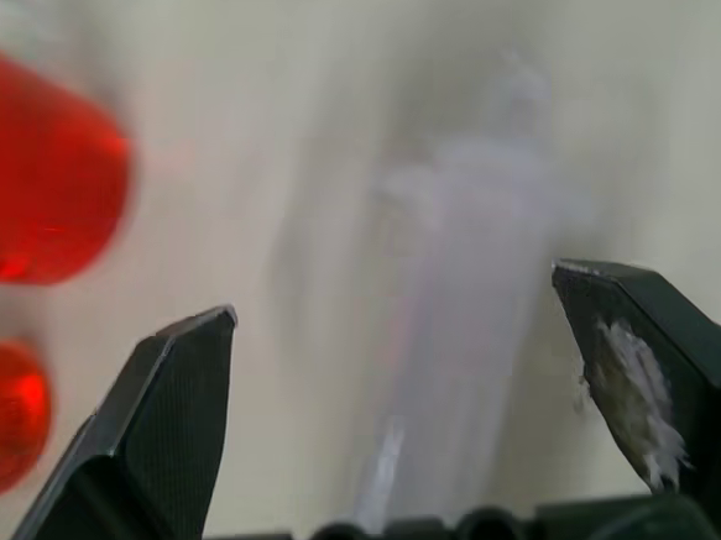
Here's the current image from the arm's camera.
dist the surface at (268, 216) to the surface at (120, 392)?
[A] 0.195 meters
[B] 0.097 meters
B
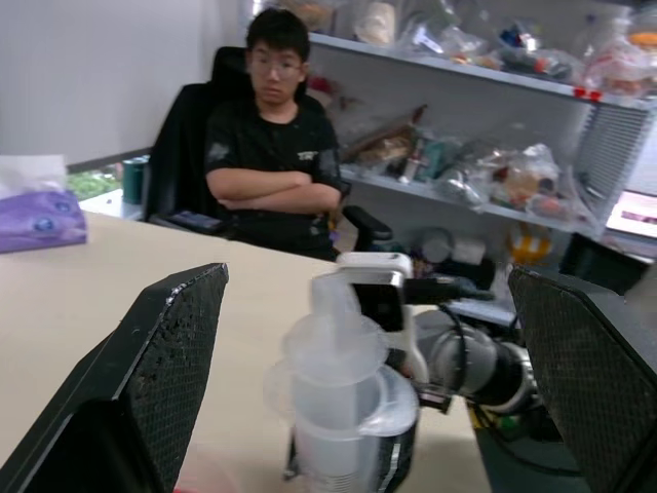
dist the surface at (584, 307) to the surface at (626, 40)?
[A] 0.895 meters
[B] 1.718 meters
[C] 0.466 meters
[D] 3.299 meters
B
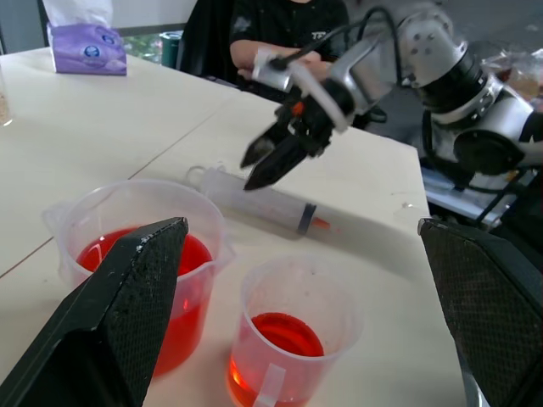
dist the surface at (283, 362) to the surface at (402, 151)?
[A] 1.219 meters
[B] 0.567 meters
B
